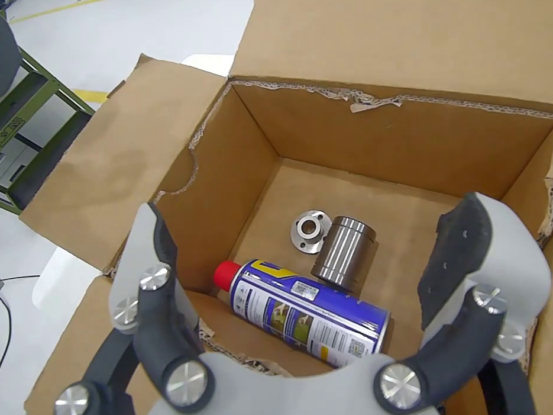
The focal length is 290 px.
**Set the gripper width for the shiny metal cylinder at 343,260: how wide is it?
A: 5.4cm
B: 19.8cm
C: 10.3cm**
A

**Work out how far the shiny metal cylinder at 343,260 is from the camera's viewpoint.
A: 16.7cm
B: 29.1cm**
B

